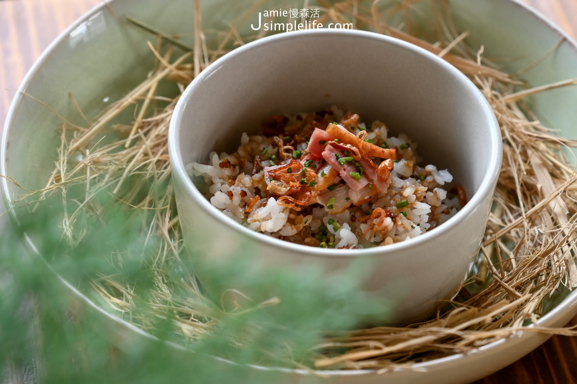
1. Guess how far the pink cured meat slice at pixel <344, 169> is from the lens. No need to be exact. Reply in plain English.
The depth is 30cm.
